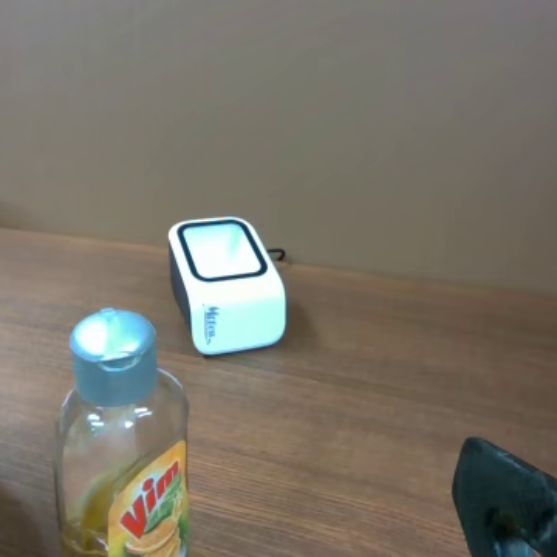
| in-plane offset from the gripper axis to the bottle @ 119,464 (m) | left by 0.035, down by 0.070 |
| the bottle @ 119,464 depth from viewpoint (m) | 0.187 |
